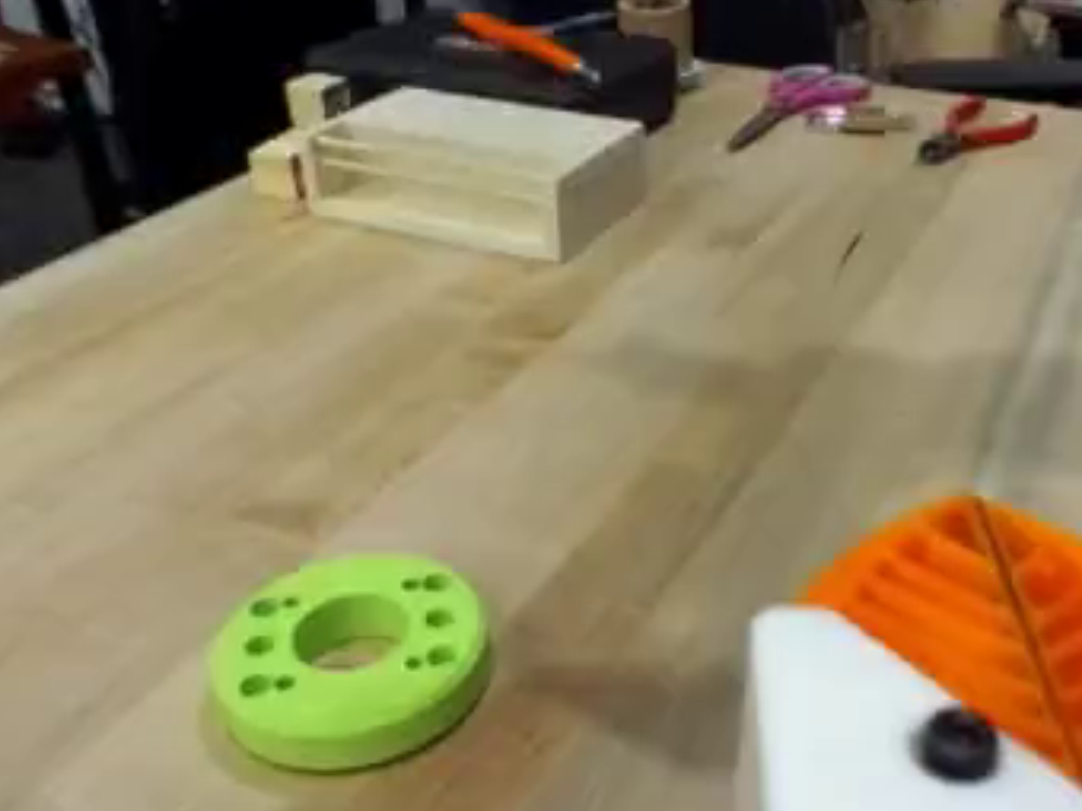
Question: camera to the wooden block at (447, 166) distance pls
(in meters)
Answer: 0.70 meters

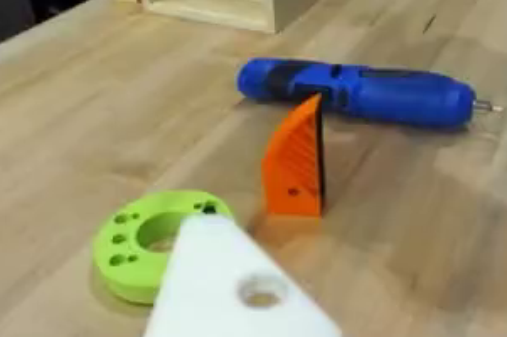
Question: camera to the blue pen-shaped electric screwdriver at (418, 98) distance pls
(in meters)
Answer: 0.49 meters

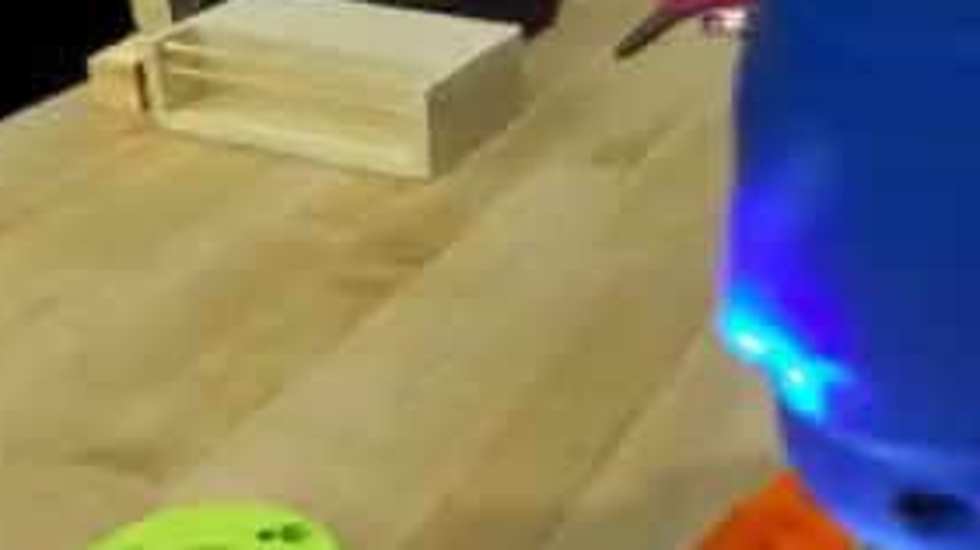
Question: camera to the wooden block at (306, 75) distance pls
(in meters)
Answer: 0.70 meters

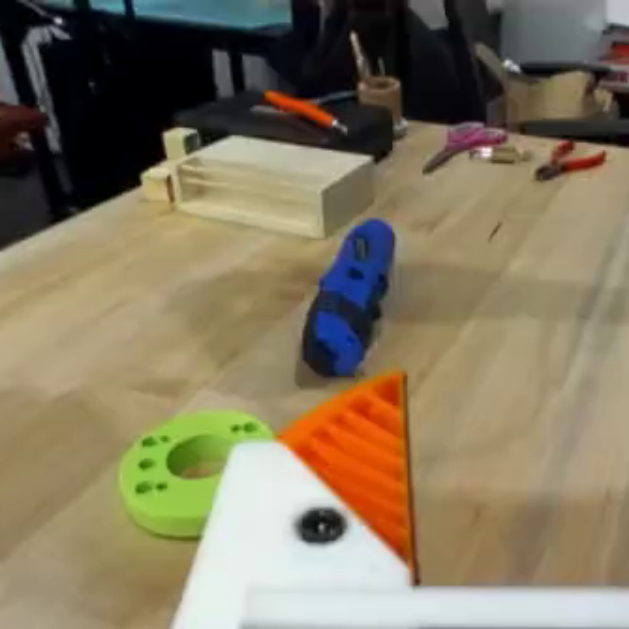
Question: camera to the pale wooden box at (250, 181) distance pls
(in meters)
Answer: 0.71 meters

